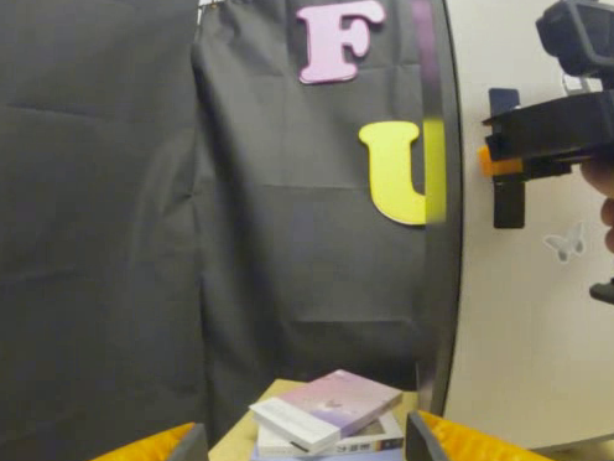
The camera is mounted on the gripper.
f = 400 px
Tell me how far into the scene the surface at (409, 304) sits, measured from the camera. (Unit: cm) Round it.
105 centimetres.
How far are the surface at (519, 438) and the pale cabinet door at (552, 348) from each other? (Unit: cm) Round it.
About 16 centimetres, straight-line.
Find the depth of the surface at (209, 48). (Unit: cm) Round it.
Looks like 118 centimetres.
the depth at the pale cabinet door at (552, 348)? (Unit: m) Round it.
Close to 0.39 metres.
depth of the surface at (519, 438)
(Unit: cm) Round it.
Maybe 42 centimetres.
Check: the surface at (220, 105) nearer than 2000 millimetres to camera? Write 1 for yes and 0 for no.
1
